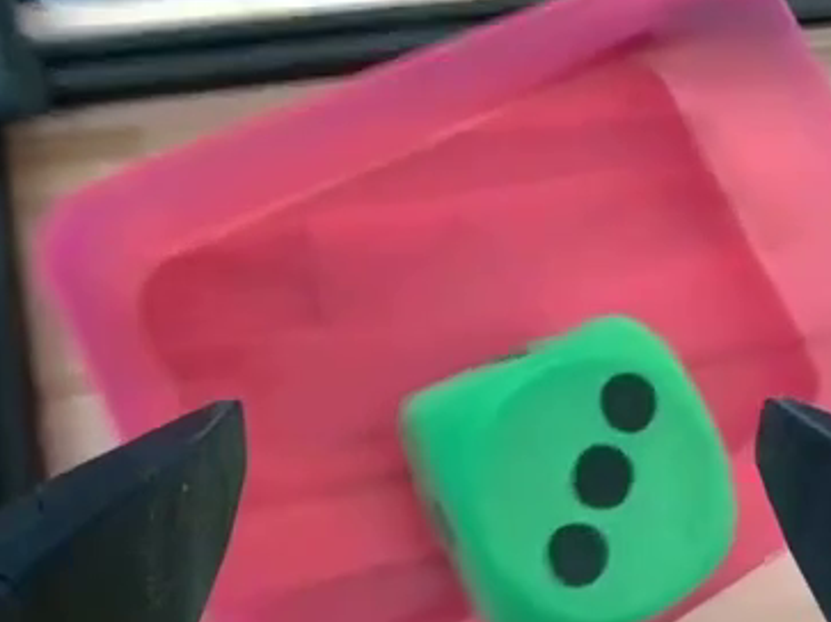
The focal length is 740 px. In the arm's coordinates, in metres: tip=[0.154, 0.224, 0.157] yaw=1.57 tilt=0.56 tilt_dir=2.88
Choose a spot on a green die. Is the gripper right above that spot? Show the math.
Green die: at (564, 447)
Spot straight below the gripper: (418, 434)
Gap right in the picture ≈ 0.037 m
Gap up in the picture ≈ -0.004 m
Picture right, in the arm's axes = (cos(yaw), sin(yaw)) = (cos(1.57), sin(1.57)) = (0.001, 1.000)
Picture up, in the arm's axes = (-sin(yaw), cos(yaw)) = (-1.000, 0.001)
Move = gap right · picture right + gap up · picture up = 0.037 · (0.001, 1.000) + (-0.004) · (-1.000, 0.001) = (0.004, 0.037) m
New position = tip + move = (0.154, 0.224) + (0.004, 0.037) = (0.158, 0.261) m
Distance to move = √(0.004² + 0.037²) = 0.037 m
Lined up (within 0.02 m)? 0.037 ≥ 0.02, so no
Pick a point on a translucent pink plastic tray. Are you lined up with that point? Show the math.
Translucent pink plastic tray: at (600, 161)
Spot straight below the gripper: (418, 434)
Gap right in the picture ≈ 0.083 m
Gap up in the picture ≈ 0.111 m
Picture right, in the arm's axes = (cos(yaw), sin(yaw)) = (cos(1.57), sin(1.57)) = (0.001, 1.000)
Picture up, in the arm's axes = (-sin(yaw), cos(yaw)) = (-1.000, 0.001)
Move = gap right · picture right + gap up · picture up = 0.083 · (0.001, 1.000) + 0.111 · (-1.000, 0.001) = (-0.111, 0.083) m
New position = tip + move = (0.154, 0.224) + (-0.111, 0.083) = (0.043, 0.307) m
Distance to move = √((-0.111)² + 0.083²) = 0.139 m
Lined up (within 0.02 m)? 0.139 ≥ 0.02, so no
